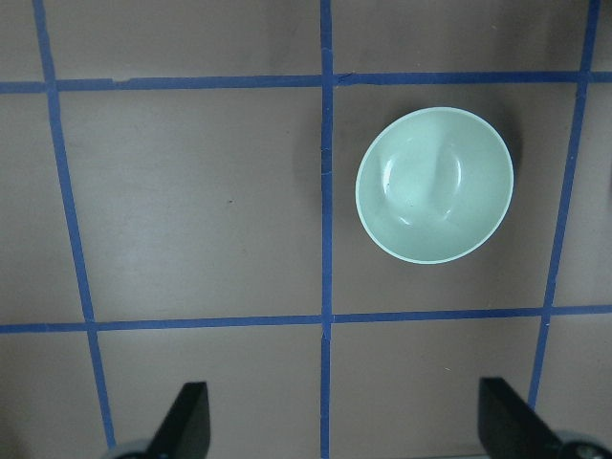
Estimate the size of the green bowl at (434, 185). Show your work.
Real span: about 13.4 cm
Edge pixels: (356, 185), (513, 185)
Span in the image = 513 - 356 = 157 px
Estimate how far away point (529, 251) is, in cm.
45.9
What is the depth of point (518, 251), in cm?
45.9
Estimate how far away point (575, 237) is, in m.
0.46
